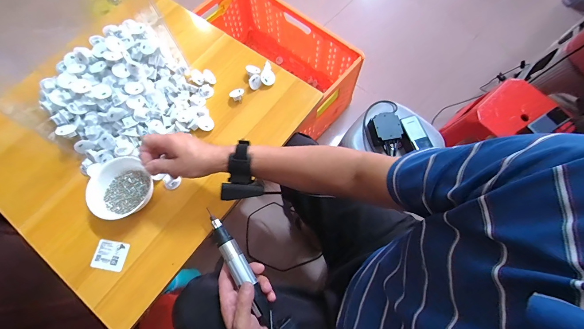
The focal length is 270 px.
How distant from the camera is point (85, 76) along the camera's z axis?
0.539 metres

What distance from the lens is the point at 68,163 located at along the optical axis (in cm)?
57.3

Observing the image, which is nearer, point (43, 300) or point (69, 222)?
point (69, 222)

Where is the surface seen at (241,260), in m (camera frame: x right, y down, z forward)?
(-0.084, 0.159, 0.454)

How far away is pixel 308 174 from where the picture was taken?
1.384 feet

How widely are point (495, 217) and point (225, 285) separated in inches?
15.55

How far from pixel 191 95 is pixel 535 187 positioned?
59.0 centimetres

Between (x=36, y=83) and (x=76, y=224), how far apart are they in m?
0.293

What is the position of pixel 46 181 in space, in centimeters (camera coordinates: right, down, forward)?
(-50.1, 3.5, 55.5)

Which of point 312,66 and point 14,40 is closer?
point 14,40

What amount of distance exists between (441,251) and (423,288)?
4.6 cm

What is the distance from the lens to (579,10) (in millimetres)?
1415

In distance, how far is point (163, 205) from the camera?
0.527 metres

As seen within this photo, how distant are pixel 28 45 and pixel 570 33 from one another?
6.836 ft

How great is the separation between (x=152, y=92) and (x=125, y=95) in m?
0.050

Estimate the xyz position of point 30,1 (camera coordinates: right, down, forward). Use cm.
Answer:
(-48.5, -30.1, 50.4)

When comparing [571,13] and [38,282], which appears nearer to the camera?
[38,282]

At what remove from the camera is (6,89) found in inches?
20.52

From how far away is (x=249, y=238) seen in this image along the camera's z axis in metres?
1.012

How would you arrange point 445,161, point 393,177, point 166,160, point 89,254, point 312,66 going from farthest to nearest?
point 312,66, point 89,254, point 166,160, point 393,177, point 445,161

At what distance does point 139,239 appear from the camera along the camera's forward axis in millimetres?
507

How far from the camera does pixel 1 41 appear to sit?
498 millimetres

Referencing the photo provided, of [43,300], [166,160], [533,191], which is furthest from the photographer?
[43,300]
